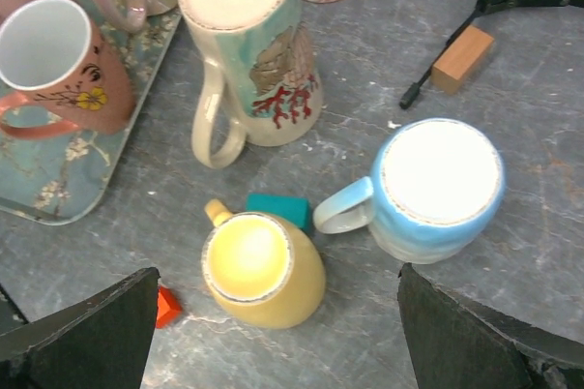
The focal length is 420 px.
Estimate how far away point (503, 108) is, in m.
0.354
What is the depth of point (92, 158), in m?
0.404
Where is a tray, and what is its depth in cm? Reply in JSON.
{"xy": [41, 179], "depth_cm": 40.8}
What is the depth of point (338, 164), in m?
0.366
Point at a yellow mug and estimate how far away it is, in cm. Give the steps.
Location: (262, 266)
Edge pixels: (245, 321), (274, 216)
Span in pixels = sqrt((274 - 245)**2 + (321 - 216)**2) = 109 px
Actual span ~ 6.8 cm
Distance = focal length * actual span / span in pixels = 420 * 6.8 / 109 = 26.2 cm
